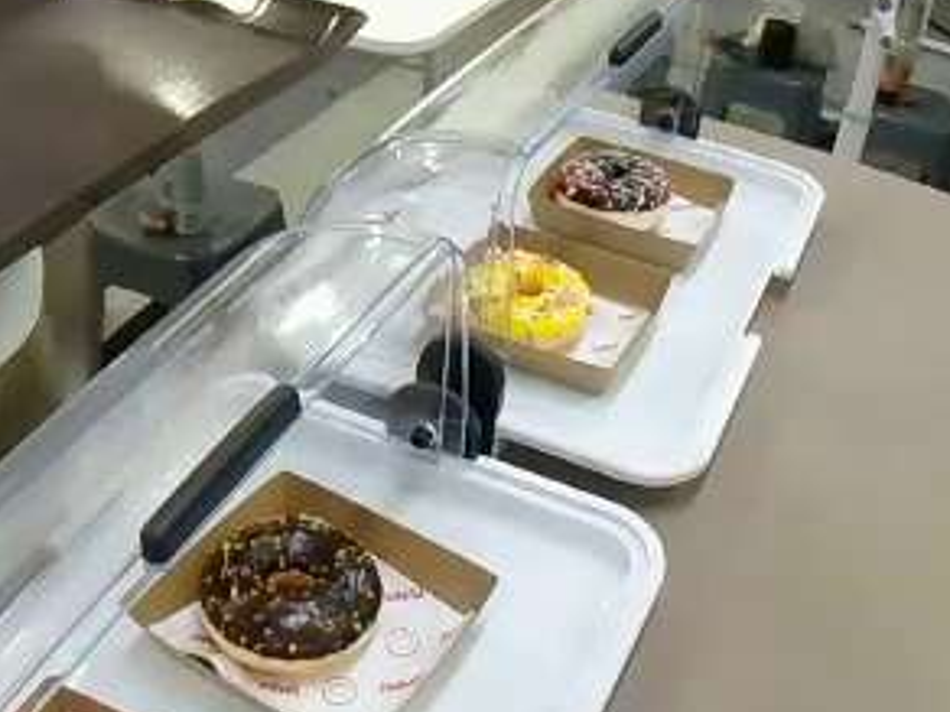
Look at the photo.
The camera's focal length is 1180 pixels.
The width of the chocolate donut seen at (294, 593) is 9.0 centimetres.
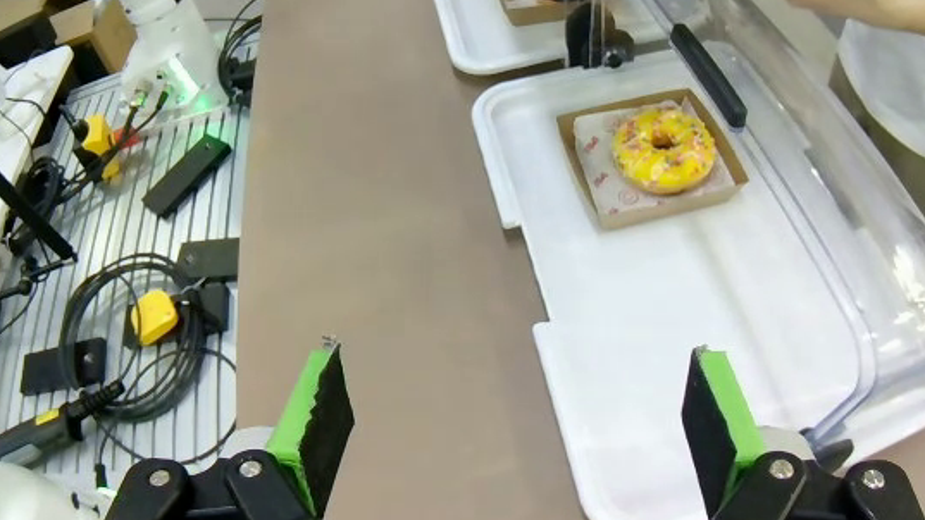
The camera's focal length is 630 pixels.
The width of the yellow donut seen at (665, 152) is 9.6 centimetres.
